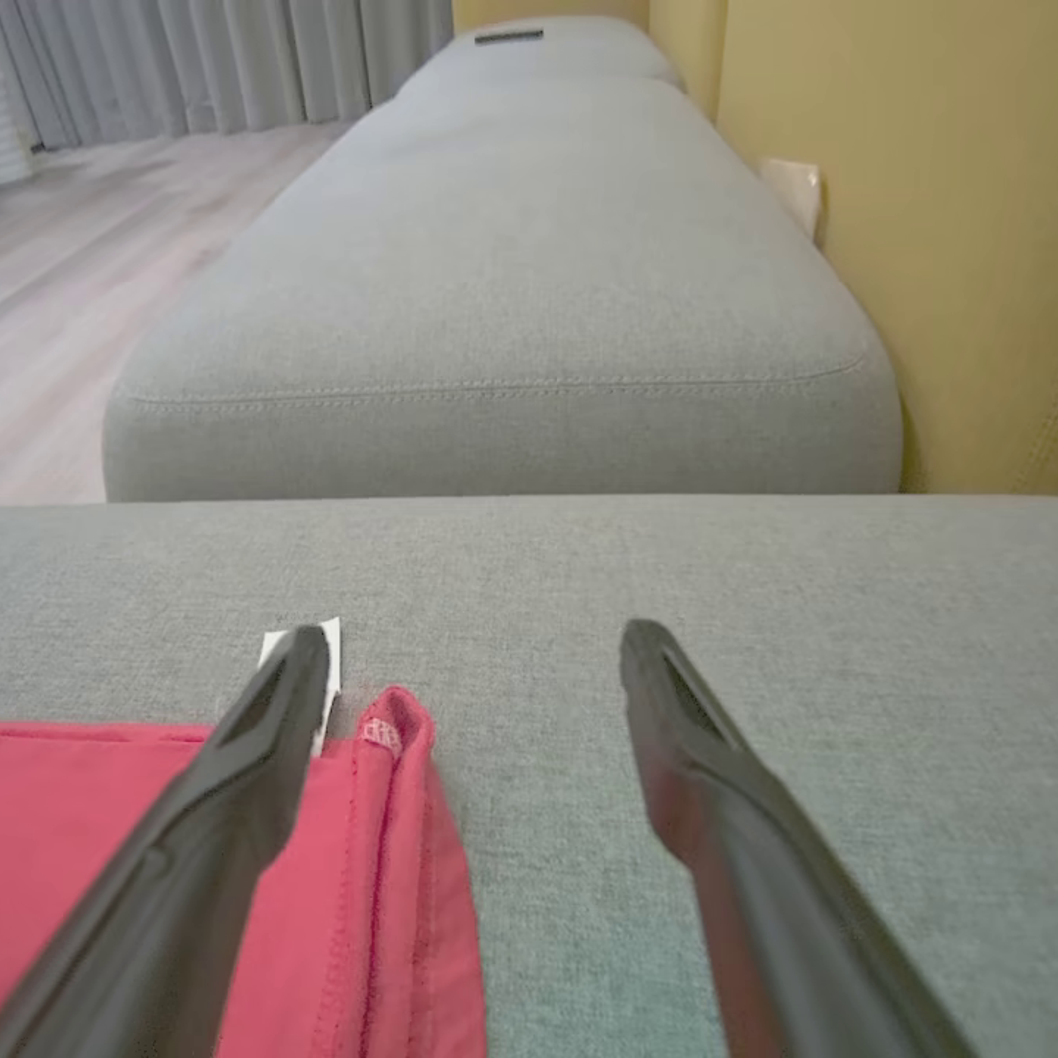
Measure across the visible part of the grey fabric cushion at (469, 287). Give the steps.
Physical span ≈ 49.5 cm
Endpoints: (186, 291), (839, 283)
Apparent span = √((839 − 186)² + (291 − 283)²) = 653 px
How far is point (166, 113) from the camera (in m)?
3.280
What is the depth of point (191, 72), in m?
3.165
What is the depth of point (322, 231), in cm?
63.0
